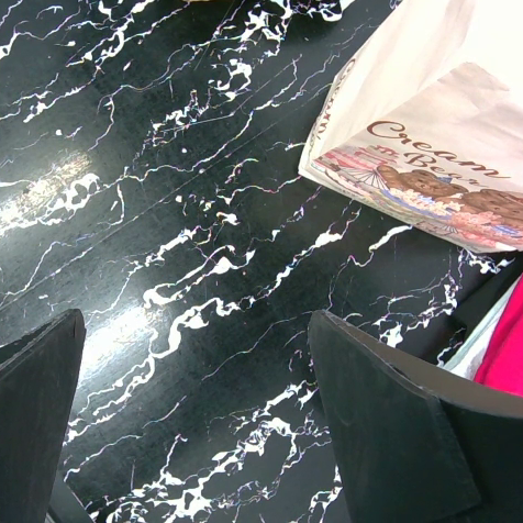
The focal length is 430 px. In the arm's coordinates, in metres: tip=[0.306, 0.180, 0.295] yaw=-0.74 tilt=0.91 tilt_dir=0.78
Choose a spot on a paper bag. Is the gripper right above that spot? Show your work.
Paper bag: pixel (430, 132)
Where the gripper would land: (182, 295)
Offset right in the image ~ 0.137 m
Offset up in the image ~ 0.096 m
Image right, in the arm's axes = (cos(yaw), sin(yaw)) = (cos(-0.74), sin(-0.74)) = (0.738, -0.674)
Image up, in the arm's axes = (-sin(yaw), cos(yaw)) = (0.674, 0.738)
Move = offset right * image right + offset up * image up = 0.137 * (0.738, -0.674) + 0.096 * (0.674, 0.738) = (0.166, -0.021) m
Goal = tip + move = (0.306, 0.180) + (0.166, -0.021) = (0.472, 0.159) m
Distance to move = sqrt(0.166**2 + (-0.021)**2) = 0.167 m
Lined up (within 0.02 m)? 0.167 >= 0.02, so no
